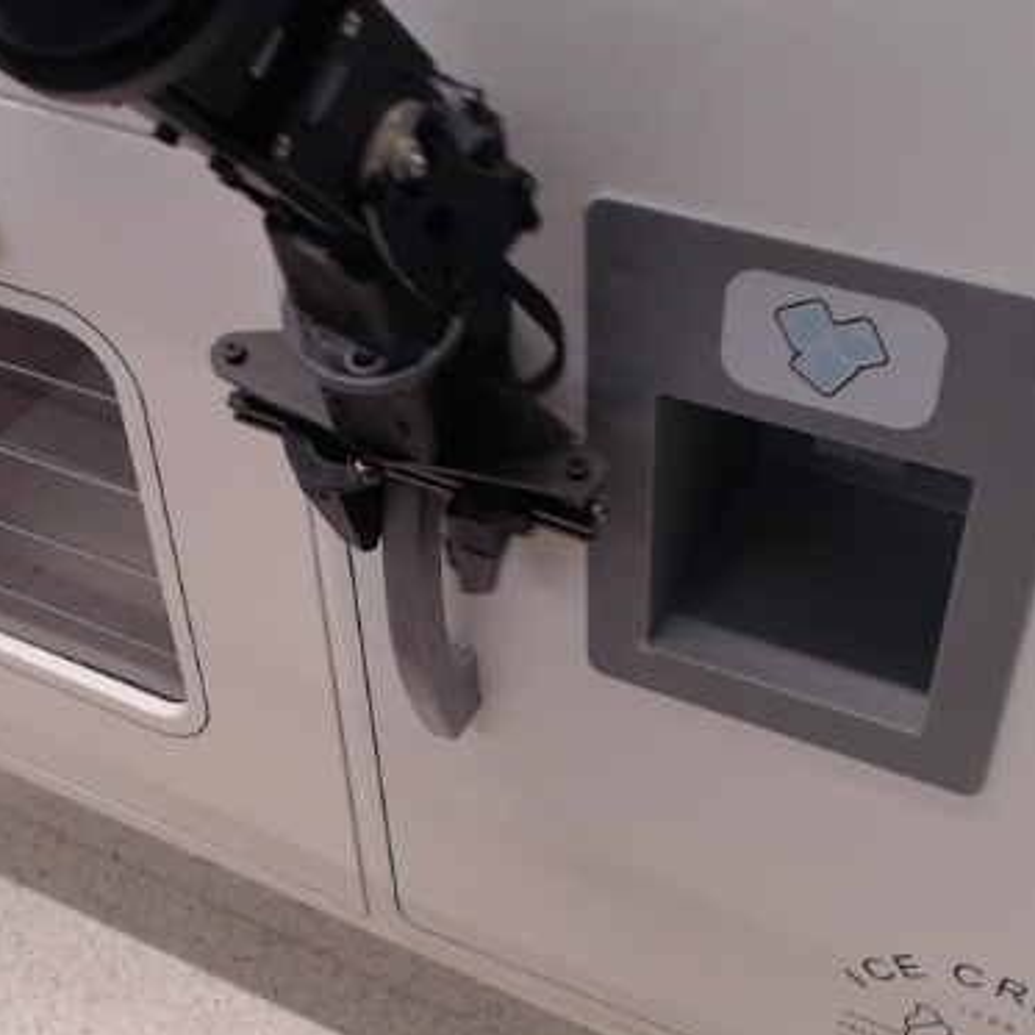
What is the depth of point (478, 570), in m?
0.438
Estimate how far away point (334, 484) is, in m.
0.426
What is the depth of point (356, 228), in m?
0.303
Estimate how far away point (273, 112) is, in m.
0.270
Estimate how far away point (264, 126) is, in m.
0.271
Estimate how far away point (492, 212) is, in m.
0.337
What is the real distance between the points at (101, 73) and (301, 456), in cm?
19.3
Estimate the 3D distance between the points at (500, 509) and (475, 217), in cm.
9.2
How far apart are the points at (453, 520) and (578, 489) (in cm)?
3.6
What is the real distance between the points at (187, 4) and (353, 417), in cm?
17.1
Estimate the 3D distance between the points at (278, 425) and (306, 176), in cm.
15.6
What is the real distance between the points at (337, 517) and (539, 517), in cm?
6.2
